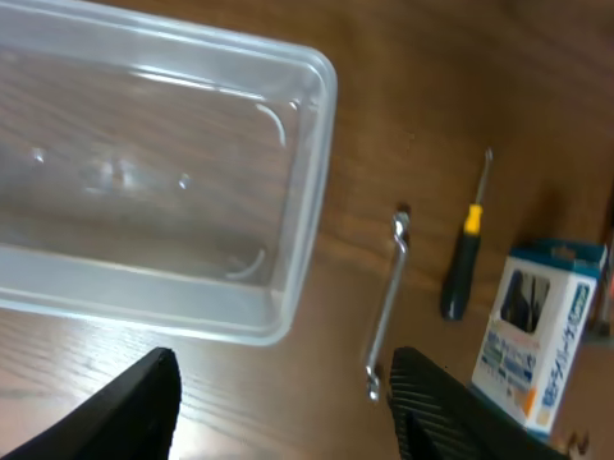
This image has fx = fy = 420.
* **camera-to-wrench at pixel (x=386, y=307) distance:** 15 inches
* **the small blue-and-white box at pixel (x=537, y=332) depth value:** 13 inches
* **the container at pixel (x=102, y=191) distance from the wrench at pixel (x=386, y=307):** 10 inches
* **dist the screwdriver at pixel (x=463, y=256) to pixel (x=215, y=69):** 10 inches
